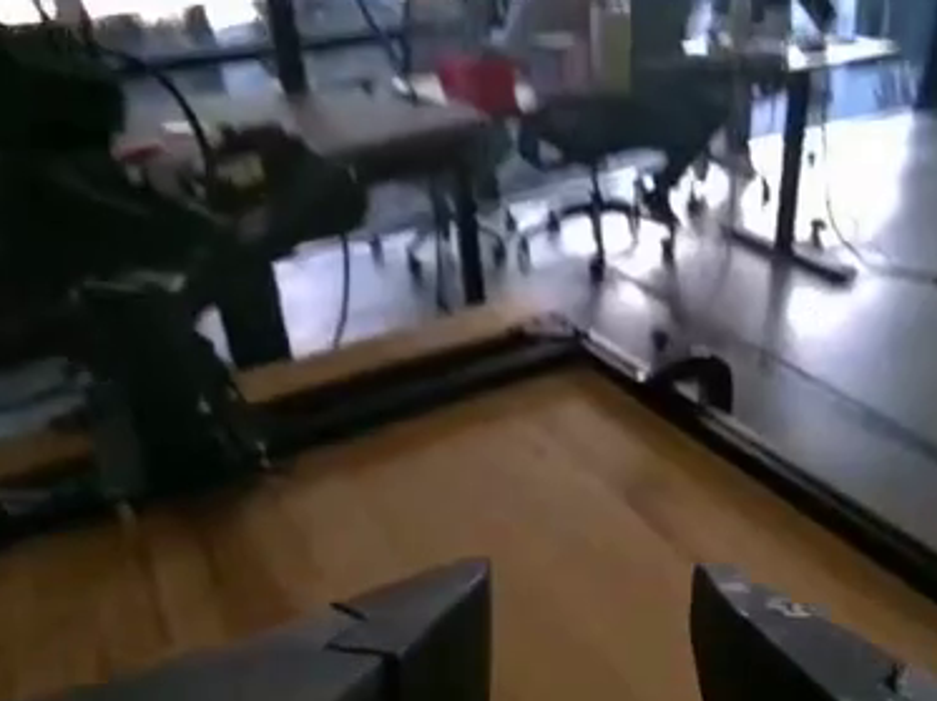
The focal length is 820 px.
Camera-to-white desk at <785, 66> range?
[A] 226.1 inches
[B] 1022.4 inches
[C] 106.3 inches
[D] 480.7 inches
C
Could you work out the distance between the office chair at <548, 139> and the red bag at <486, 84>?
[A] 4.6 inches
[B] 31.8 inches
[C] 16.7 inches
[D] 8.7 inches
B
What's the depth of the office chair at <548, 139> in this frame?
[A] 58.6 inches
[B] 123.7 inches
B
